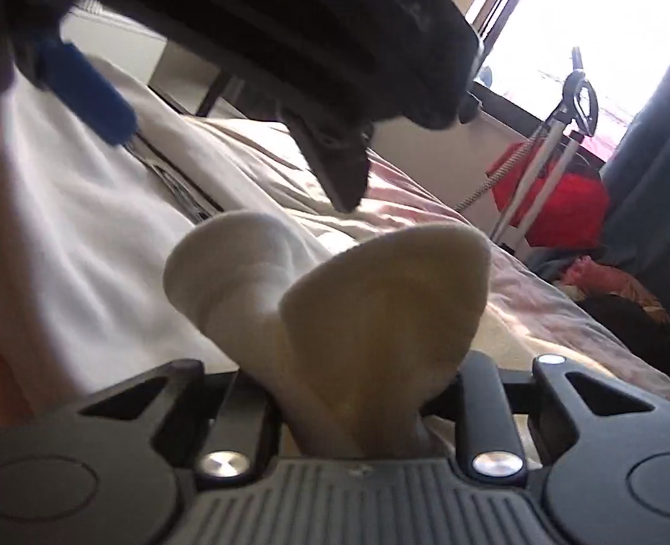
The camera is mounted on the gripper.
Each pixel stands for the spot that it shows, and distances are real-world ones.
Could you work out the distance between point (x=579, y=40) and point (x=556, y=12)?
Best guess: 16.5cm.
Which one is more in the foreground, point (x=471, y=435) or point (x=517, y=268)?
That would be point (x=471, y=435).
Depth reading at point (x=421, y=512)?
Its depth is about 5.2cm.
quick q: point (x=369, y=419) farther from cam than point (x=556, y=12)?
No
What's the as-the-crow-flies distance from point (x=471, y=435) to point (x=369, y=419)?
approx 2.0cm
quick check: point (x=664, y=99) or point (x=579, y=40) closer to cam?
It's point (x=664, y=99).
